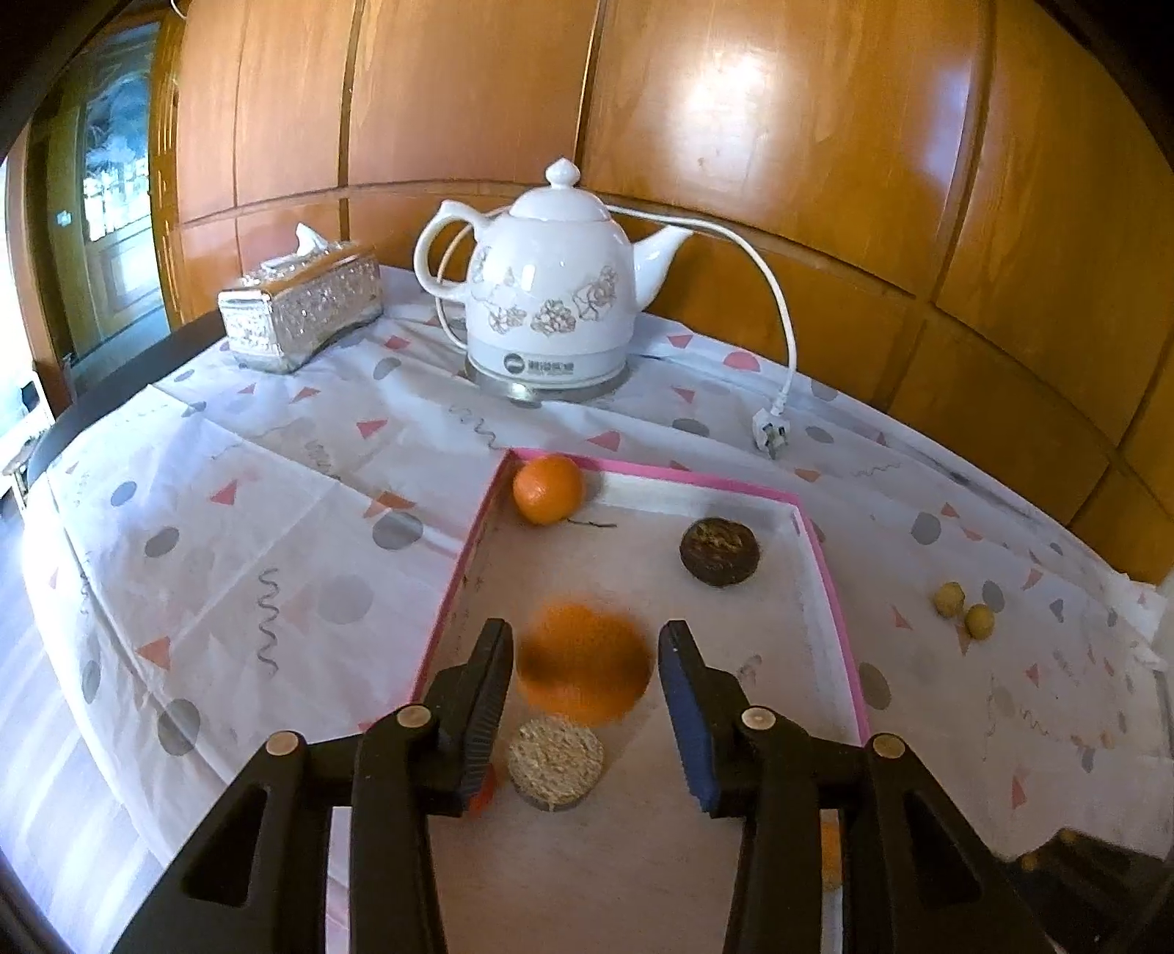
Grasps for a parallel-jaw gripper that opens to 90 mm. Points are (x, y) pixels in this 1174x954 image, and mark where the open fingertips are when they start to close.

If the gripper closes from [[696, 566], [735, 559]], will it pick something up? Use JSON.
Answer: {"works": false, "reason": "too_narrow"}

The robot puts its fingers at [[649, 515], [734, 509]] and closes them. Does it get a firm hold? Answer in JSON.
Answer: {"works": false, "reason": "misses"}

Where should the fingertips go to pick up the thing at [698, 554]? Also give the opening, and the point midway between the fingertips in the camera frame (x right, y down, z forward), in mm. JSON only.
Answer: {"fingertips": [[657, 569], [772, 571]], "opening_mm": 70, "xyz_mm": [75, 33, 240]}

